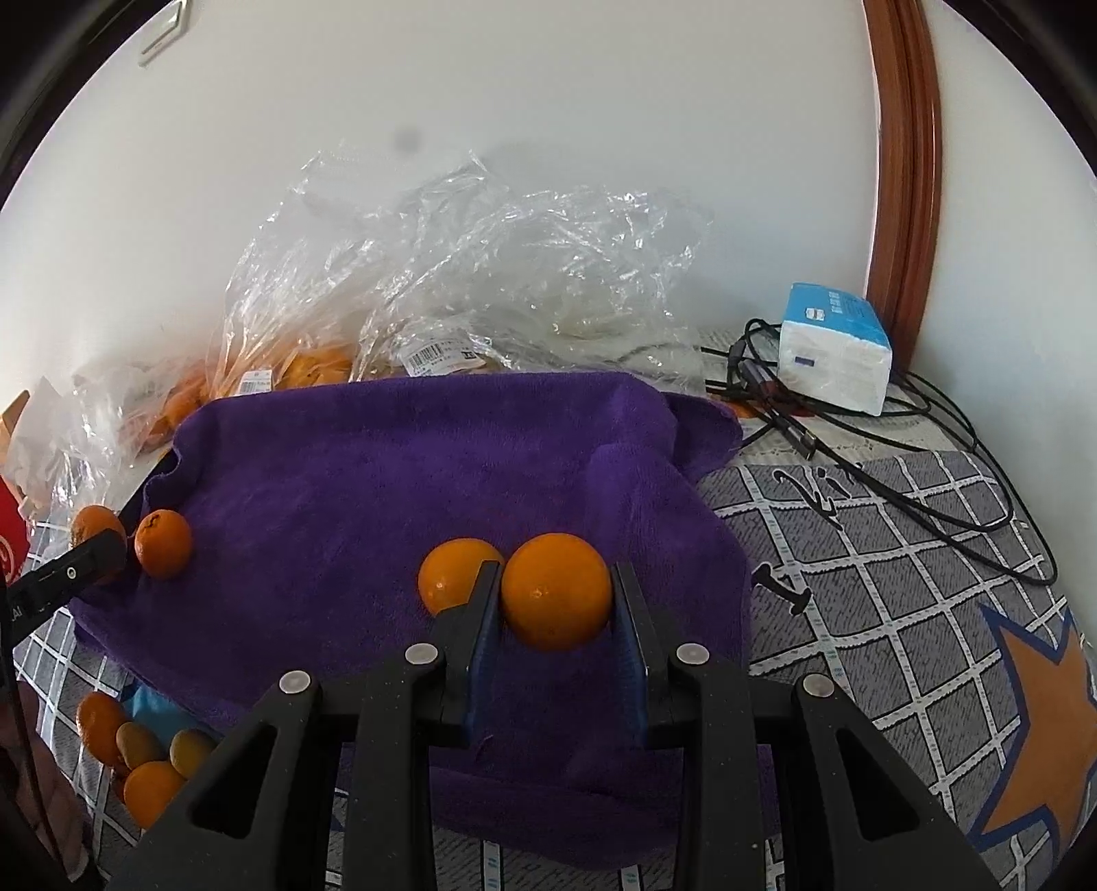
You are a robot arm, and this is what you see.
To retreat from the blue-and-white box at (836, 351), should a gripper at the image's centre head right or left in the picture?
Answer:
Left
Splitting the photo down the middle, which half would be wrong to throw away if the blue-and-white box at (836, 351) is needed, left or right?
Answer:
Right
